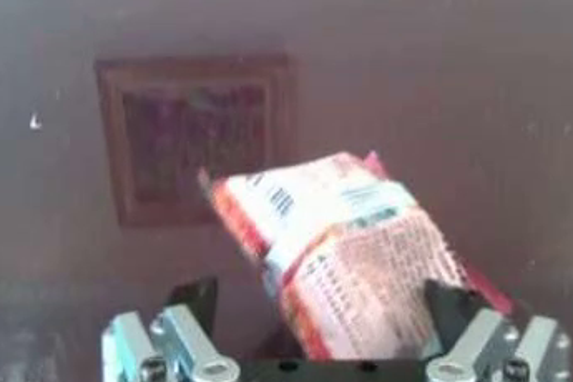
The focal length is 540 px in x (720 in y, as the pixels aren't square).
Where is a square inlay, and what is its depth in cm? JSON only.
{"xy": [196, 135], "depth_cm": 35.5}
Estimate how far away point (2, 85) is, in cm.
38.6
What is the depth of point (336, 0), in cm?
49.8
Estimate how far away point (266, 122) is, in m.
0.367
